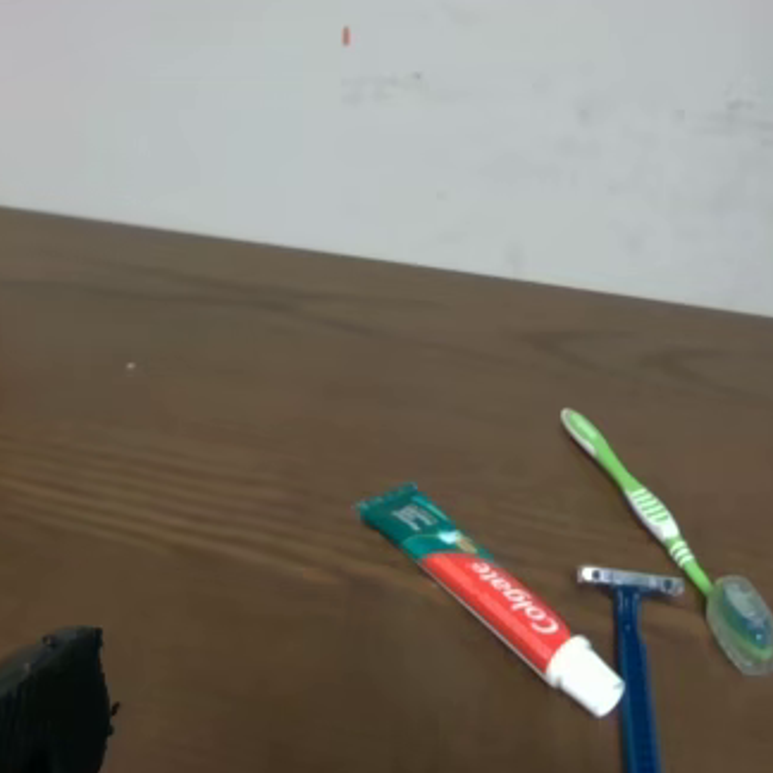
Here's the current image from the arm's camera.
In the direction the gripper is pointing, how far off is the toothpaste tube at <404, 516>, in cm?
21.9
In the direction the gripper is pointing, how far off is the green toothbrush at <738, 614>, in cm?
17.1
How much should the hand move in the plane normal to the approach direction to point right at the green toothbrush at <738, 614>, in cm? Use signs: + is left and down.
[-11.2, 14.8]
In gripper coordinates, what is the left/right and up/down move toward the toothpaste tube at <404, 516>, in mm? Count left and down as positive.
[26, 134]
